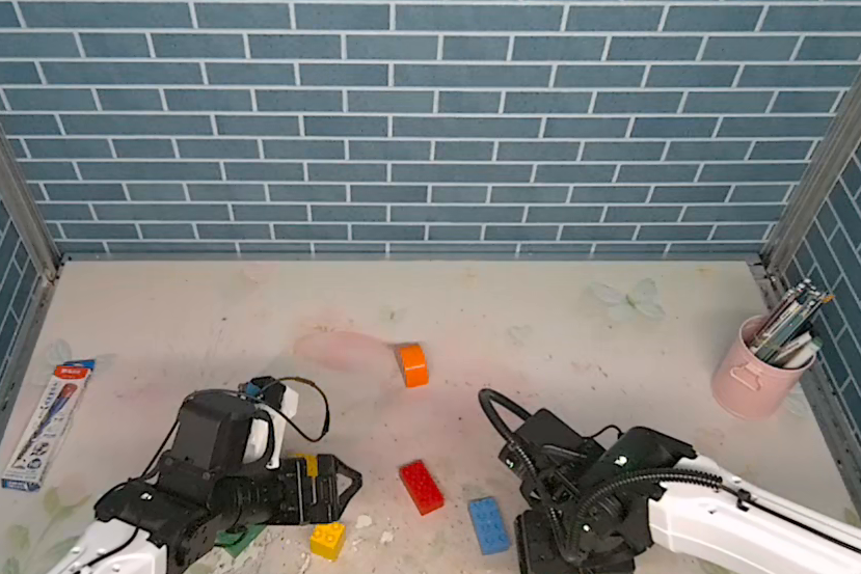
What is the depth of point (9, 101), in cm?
105.6
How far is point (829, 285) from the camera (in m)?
1.143
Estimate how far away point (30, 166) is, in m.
1.120
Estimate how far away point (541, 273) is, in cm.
122.7
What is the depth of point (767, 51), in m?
0.999
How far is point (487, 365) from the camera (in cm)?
109.9
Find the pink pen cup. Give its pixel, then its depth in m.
(745, 383), 0.998 m
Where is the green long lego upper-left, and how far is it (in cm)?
(238, 544), 92.0 cm
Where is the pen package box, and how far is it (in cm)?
(59, 398), 104.6 cm
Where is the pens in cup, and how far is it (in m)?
(787, 336), 0.986 m
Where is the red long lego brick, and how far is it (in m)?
(421, 485), 0.962 m
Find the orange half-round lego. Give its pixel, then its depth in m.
(412, 369), 1.073 m
